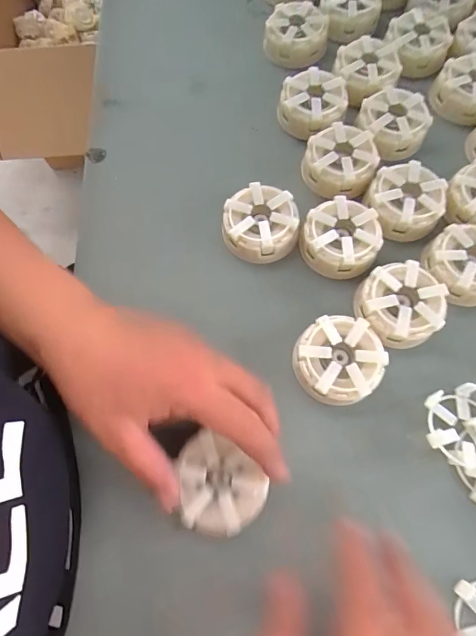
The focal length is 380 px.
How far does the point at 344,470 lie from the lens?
269mm

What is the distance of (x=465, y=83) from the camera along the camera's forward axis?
33.1cm

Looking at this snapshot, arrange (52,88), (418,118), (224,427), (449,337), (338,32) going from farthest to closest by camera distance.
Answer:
(52,88) > (338,32) > (418,118) > (449,337) > (224,427)

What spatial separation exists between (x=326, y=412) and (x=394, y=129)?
24.3cm

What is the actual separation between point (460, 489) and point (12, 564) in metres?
0.270

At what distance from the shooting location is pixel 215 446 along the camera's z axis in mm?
250

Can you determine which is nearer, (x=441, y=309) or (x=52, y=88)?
(x=441, y=309)

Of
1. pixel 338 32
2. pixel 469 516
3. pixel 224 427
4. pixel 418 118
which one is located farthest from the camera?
pixel 338 32

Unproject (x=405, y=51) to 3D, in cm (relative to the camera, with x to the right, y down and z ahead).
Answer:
(15.5, -24.6, 35.3)

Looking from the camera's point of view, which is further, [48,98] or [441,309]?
[48,98]

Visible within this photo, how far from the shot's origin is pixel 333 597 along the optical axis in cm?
18.6

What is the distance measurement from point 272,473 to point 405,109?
31.2 cm

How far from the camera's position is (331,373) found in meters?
0.260

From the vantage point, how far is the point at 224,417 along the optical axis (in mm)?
220

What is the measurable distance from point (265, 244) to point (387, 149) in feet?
0.460

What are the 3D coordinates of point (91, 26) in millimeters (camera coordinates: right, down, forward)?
(-371, -741, 973)

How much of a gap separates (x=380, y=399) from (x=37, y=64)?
927 mm

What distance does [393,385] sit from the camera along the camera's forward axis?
0.921ft

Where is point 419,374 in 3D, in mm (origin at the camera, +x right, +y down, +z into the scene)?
(134, 42, 283)

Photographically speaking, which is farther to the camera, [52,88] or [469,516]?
[52,88]

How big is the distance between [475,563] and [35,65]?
1.043 m

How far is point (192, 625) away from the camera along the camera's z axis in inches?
9.38

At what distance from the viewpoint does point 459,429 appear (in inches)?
10.56
